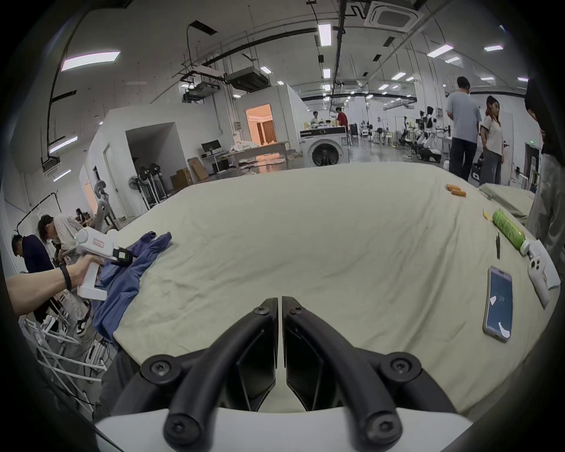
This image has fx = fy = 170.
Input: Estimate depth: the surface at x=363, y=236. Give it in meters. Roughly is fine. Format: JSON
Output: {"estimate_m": 0.34}
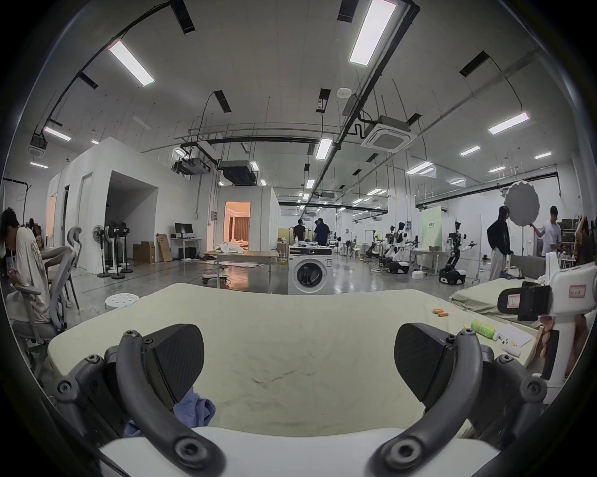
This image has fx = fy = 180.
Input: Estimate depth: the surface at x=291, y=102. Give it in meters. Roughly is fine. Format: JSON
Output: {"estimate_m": 4.65}
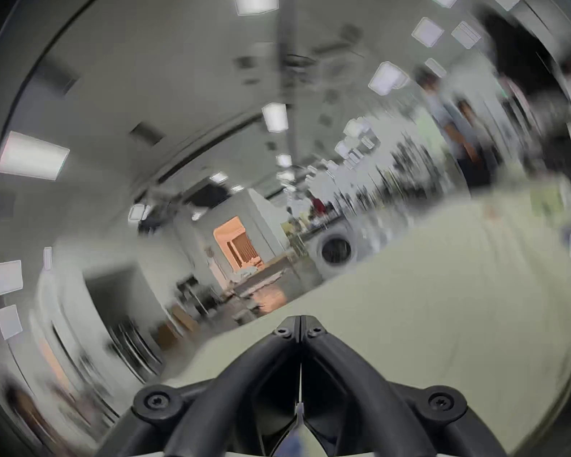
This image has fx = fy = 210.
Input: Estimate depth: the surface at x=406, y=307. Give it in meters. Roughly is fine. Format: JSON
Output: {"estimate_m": 0.51}
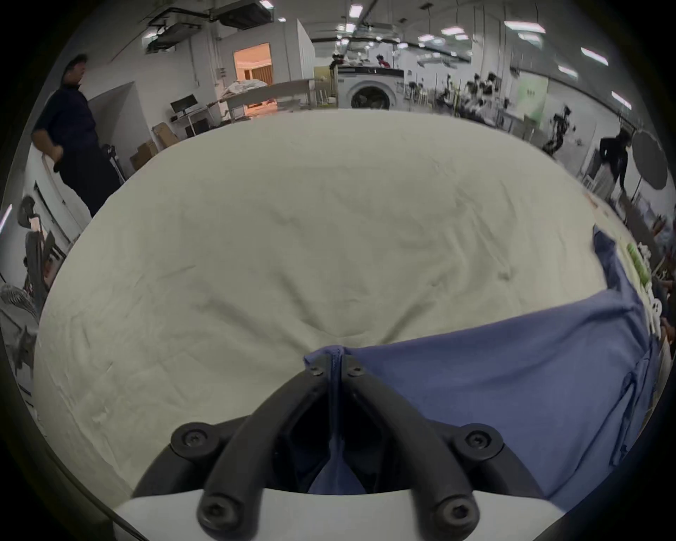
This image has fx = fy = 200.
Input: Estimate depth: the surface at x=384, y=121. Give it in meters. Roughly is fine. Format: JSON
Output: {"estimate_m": 0.42}
